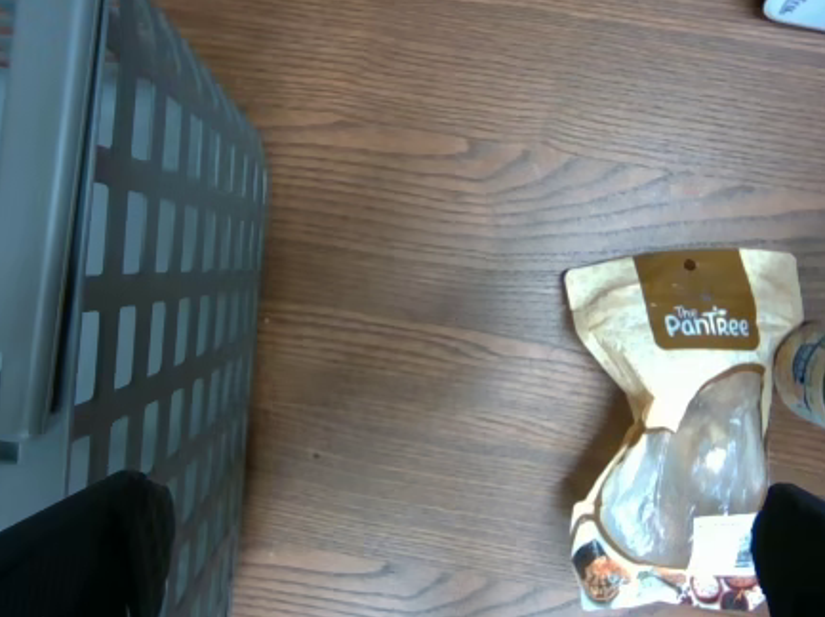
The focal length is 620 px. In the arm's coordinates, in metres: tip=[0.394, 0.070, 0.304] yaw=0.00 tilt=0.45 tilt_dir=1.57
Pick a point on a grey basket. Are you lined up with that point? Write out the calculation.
Grey basket: at (56, 166)
Where the gripper would land: (456, 338)
Error right in the image ≈ -0.085 m
Error up in the image ≈ 0.059 m
Image right, in the arm's axes = (cos(yaw), sin(yaw)) = (cos(0.00), sin(0.00)) = (1.000, 0.000)
Image up, in the arm's axes = (-sin(yaw), cos(yaw)) = (0.000, 1.000)
Move = error right * image right + error up * image up = -0.085 * (1.000, 0.000) + 0.059 * (0.000, 1.000) = (-0.085, 0.059) m
New position = tip + move = (0.394, 0.070) + (-0.085, 0.059) = (0.309, 0.129) m
Distance to move = sqrt((-0.085)^2 + 0.059^2) = 0.103 m
Lined up (within 0.02 m)? 0.103 >= 0.02, so no
